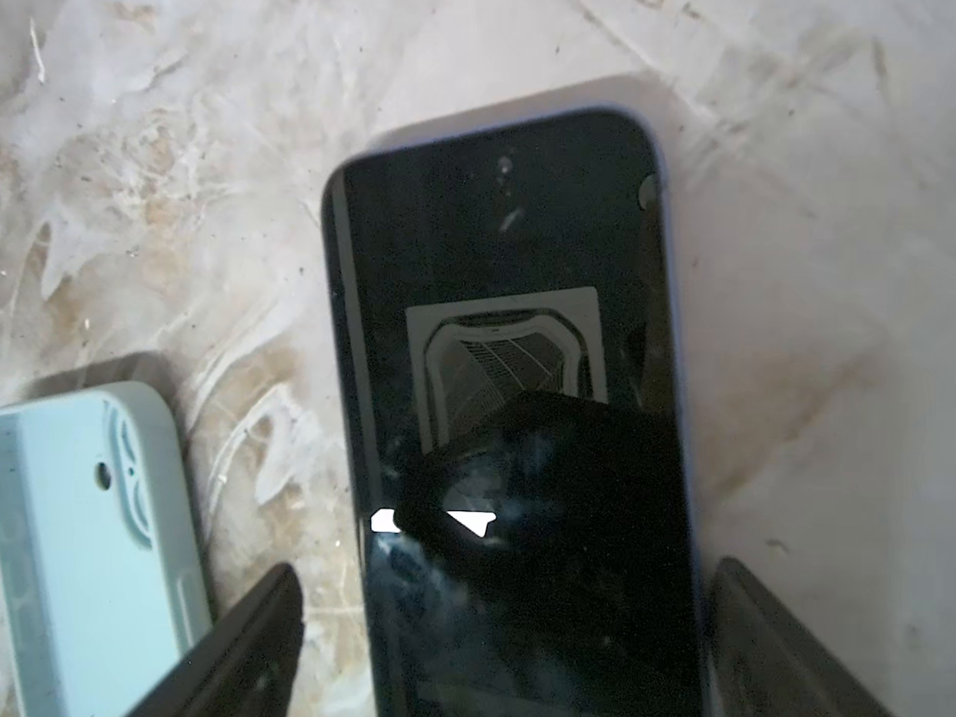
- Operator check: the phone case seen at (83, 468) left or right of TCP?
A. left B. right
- A.
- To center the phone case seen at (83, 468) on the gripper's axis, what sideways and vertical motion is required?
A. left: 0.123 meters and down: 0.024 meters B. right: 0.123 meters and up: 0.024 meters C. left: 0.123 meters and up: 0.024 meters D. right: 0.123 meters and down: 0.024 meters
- A.
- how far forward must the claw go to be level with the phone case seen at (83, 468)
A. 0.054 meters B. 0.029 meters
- A.
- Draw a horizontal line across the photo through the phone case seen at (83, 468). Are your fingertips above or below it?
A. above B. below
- B.
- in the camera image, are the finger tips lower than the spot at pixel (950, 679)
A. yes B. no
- B.
